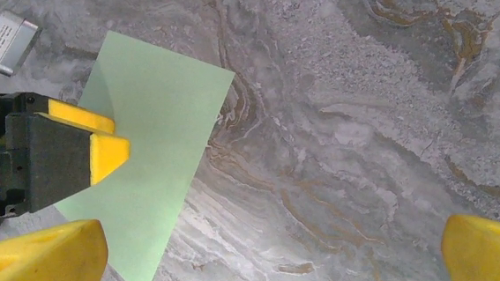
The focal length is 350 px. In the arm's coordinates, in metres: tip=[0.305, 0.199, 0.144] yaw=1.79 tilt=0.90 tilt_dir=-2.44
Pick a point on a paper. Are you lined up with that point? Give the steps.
Paper: at (162, 95)
Where the gripper would land if it went straight down: (386, 224)
Gap right in the picture: about -0.185 m
Gap up in the picture: about 0.115 m
Picture right, in the arm's axes = (cos(yaw), sin(yaw)) = (cos(1.79), sin(1.79)) = (-0.217, 0.976)
Picture up, in the arm's axes = (-sin(yaw), cos(yaw)) = (-0.976, -0.217)
Move = gap right * picture right + gap up * picture up = -0.185 * (-0.217, 0.976) + 0.115 * (-0.976, -0.217) = (-0.072, -0.206) m
New position = tip + move = (0.305, 0.199) + (-0.072, -0.206) = (0.233, -0.007) m
Distance to move = sqrt((-0.072)^2 + (-0.206)^2) = 0.218 m
Lined up (within 0.02 m)? 0.218 >= 0.02, so no
